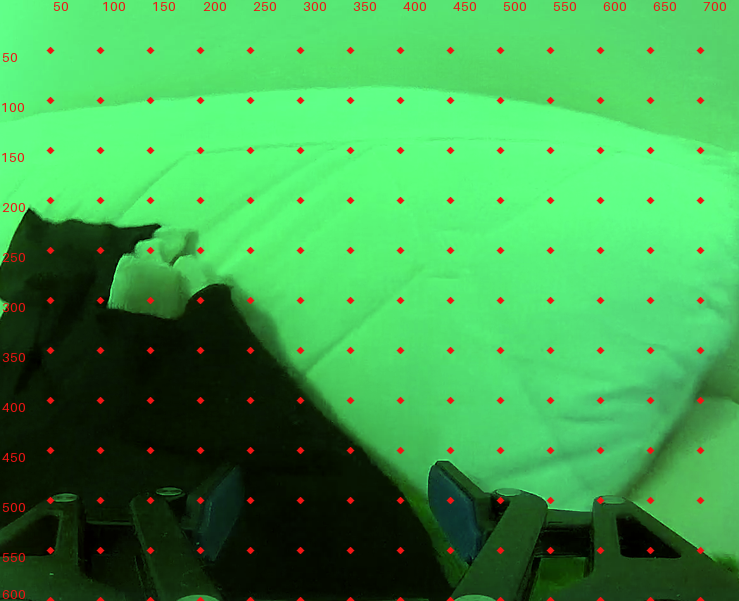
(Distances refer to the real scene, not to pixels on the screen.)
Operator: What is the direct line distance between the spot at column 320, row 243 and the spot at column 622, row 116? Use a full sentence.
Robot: From the spot at column 320, row 243 to the spot at column 622, row 116 it is 20.8 cm.
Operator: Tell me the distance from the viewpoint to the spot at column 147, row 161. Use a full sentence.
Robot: In this image, the depth of the spot at column 147, row 161 is roughly 26.6 cm.
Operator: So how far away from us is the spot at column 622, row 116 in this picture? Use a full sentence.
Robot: Looking through the camera, the spot at column 622, row 116 is about 25.2 cm away.
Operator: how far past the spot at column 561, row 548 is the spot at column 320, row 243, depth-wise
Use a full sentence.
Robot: The spot at column 320, row 243 is farther from the camera than the spot at column 561, row 548 by 11.4 cm.
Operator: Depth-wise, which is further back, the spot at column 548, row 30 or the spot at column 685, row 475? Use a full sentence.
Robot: In this photo, of the spot at column 548, row 30 and the spot at column 685, row 475, the more distant one is the spot at column 548, row 30.
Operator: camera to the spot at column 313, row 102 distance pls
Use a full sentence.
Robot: The z-distance from the camera to the spot at column 313, row 102 is 24.3 cm.
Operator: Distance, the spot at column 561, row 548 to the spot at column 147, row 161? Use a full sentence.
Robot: The distance of the spot at column 561, row 548 from the spot at column 147, row 161 is about 28.9 cm.
